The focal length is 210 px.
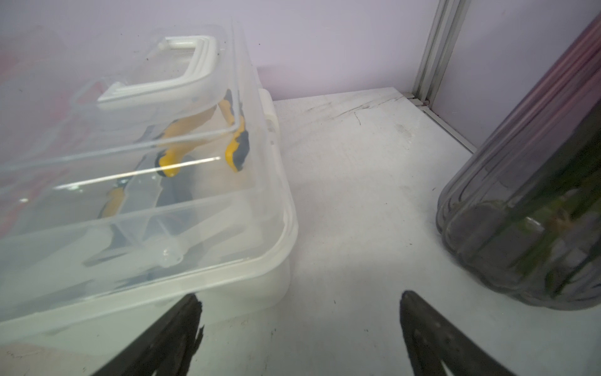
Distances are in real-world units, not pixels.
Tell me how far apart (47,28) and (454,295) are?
1.875 ft

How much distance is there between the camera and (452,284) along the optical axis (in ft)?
0.539

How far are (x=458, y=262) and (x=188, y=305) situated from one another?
201mm

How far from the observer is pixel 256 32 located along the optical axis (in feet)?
1.160

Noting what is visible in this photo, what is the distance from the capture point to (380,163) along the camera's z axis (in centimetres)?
26.8

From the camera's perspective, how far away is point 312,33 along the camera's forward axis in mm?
370

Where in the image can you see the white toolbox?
[194, 227]

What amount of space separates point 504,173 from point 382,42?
353 millimetres

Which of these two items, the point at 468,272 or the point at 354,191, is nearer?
the point at 468,272

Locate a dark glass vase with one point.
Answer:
[536, 212]

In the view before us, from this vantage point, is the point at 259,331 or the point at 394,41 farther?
the point at 394,41

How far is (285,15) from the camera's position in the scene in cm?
34.7

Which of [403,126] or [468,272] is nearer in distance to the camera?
[468,272]

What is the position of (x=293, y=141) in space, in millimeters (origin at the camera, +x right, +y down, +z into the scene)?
(-6, -59, 304)

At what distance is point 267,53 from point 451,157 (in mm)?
329

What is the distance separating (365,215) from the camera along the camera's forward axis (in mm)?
212

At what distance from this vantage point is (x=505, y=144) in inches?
5.50

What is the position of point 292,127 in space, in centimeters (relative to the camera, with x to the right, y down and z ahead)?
(-0.8, -8.4, 33.0)

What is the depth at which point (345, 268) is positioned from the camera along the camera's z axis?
17.5 cm
